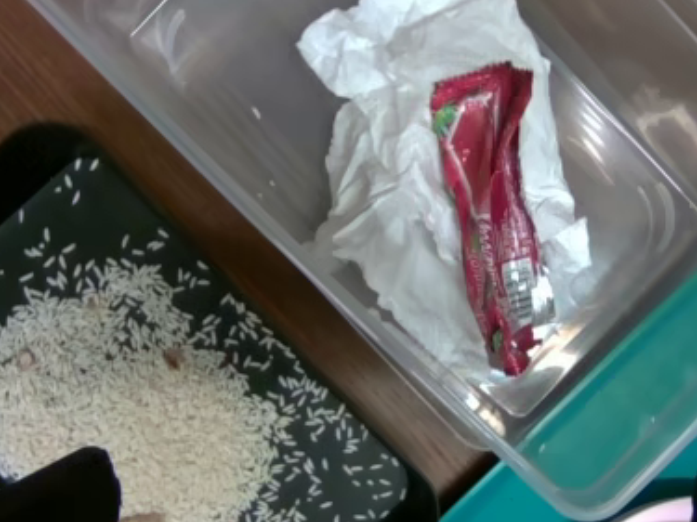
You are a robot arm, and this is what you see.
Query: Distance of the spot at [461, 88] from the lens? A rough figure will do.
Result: 0.27m
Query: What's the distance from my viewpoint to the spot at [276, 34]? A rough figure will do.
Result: 0.32m
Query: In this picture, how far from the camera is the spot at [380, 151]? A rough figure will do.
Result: 0.28m
